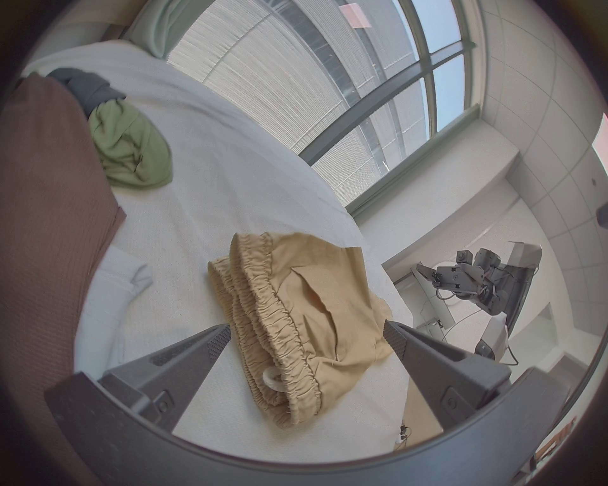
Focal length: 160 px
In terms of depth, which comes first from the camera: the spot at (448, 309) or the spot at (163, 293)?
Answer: the spot at (163, 293)
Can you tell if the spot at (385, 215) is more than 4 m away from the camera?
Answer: no
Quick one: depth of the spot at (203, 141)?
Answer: about 0.25 m
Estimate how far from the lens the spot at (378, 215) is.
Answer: about 2.02 m
